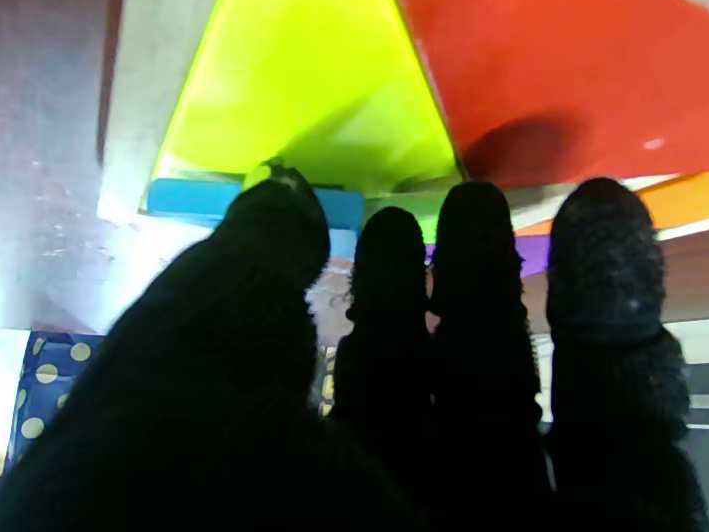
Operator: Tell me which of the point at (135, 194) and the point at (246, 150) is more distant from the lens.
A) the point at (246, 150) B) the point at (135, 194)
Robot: B)
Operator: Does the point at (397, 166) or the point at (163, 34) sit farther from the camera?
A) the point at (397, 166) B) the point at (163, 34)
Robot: A)
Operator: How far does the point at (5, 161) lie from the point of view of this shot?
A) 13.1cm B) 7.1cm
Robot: A)
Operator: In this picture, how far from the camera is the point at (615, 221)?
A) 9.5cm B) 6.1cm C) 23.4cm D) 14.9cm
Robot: A)
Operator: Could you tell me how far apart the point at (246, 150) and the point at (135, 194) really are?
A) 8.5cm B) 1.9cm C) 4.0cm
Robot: C)
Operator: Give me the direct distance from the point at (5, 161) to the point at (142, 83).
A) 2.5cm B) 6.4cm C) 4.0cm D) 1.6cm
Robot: B)
